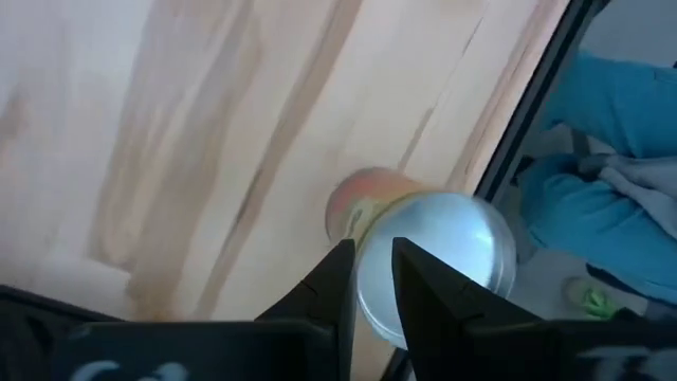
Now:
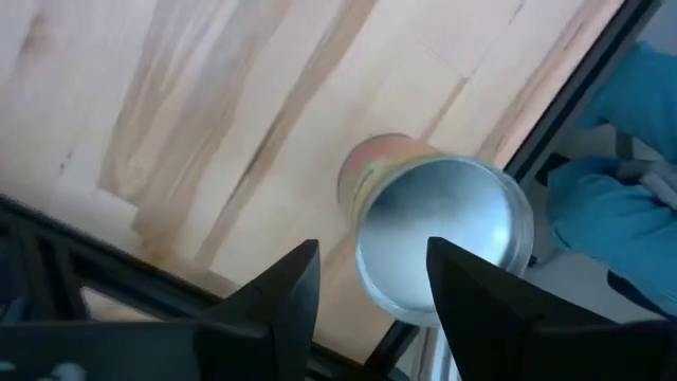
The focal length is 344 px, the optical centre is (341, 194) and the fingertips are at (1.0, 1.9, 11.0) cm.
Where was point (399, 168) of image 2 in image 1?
[386, 209]
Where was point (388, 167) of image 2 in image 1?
[375, 207]
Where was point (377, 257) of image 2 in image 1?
[376, 296]
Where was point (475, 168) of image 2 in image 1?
[454, 201]
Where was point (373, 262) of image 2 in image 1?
[374, 301]
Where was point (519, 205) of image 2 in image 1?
[499, 230]
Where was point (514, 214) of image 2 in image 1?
[496, 239]
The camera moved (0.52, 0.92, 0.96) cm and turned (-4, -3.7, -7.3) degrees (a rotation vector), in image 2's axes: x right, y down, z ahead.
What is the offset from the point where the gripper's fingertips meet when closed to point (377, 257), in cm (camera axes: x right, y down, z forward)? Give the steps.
Same point in image 1: (376, 296)
Lens distortion: small
With the camera's turn undone = (376, 296) rotated by (4, 3.7, 7.3) degrees = (386, 276)
Parallax in y = 276 − 257 = 19 px
Pixels from centre = 276 − 194 = 82 px
Depth = (focal length × move down − pixels from centre × move ahead) / parallax = (344 × 0.92 − 82 × 0.96) / 19 = (316.48 − 78.72) / 19 = 237.76 / 19 = 12.5 cm
Right of the camera = (x − centre x) × depth / focal length = (377 − 341) × 12.5 / 344 = 1.3 cm
Down from the camera = (y − centre y) × depth / focal length = (257 − 194) × 12.5 / 344 = 2.3 cm
Offset = (right, down, depth) − fingertips = (1.3, 2.3, 12.5) − (1.0, 1.9, 11.0) = (0.3, 0.4, 1.5) cm
Is that point where the fingertips would close? maybe
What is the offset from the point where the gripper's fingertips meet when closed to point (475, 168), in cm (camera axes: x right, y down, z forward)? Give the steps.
Same point in image 1: (454, 201)
Lens distortion: small
With the camera's turn undone = (454, 201) rotated by (4, 3.7, 7.3) degrees = (479, 193)
Parallax in y = 193 − 168 = 25 px
Pixels from centre = 193 − 194 = -1 px
Depth = (focal length × move down − pixels from centre × move ahead) / parallax = (344 × 0.92 − (-1) × 0.96) / 25 = (316.48 − (-0.96)) / 25 = 317.44 / 25 = 12.7 cm
Right of the camera = (x − centre x) × depth / focal length = (475 − 341) × 12.7 / 344 = 4.9 cm
Down from the camera = (y − centre y) × depth / focal length = (168 − 194) × 12.7 / 344 = -1.0 cm
Offset = (right, down, depth) − fingertips = (4.9, -1.0, 12.7) − (1.0, 1.9, 11.0) = (3.9, -2.9, 1.7) cm
Is that point where the fingertips would close? no
